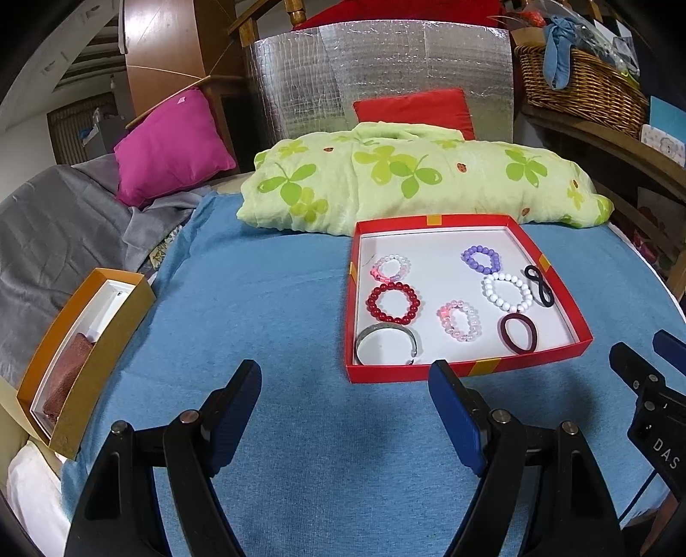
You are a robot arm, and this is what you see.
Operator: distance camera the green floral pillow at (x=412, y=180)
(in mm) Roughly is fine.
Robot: 402 mm
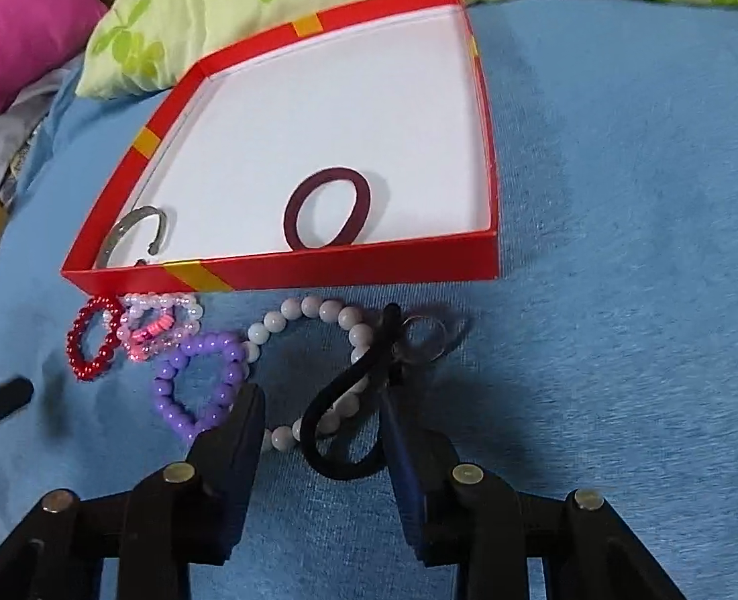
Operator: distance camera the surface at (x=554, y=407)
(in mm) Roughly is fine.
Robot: 128 mm
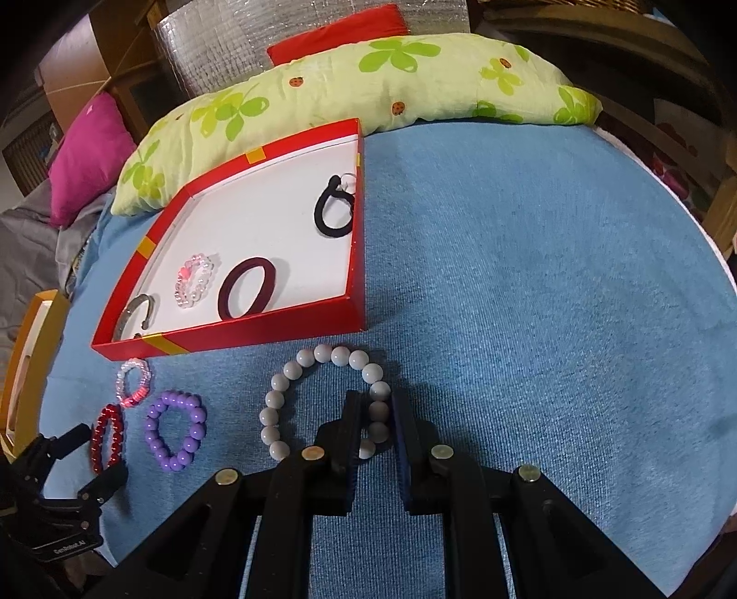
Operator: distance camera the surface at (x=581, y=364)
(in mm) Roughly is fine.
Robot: 112 mm
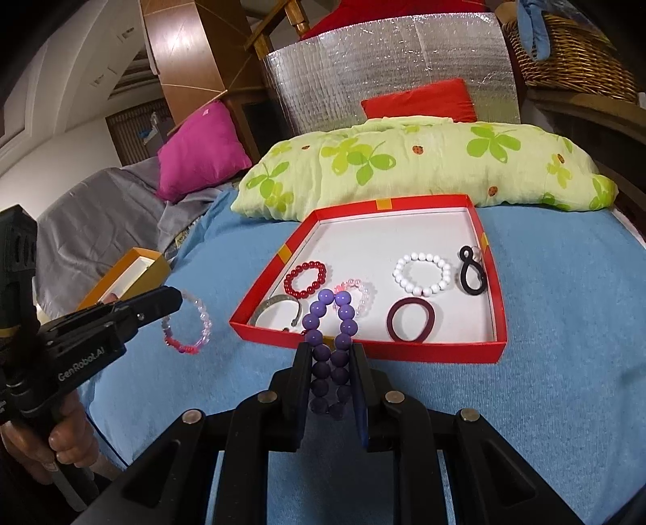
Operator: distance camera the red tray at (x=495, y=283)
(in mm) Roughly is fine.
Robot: 189 mm
